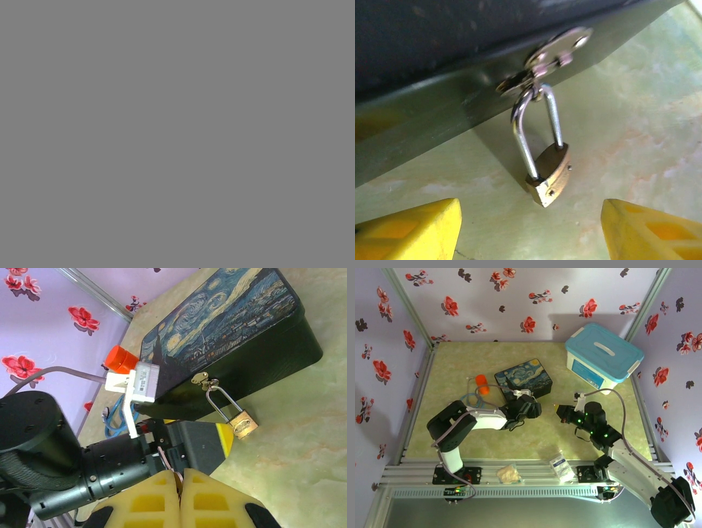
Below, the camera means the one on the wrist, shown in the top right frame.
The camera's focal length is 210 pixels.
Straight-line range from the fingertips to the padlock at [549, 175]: 1.5 centimeters.
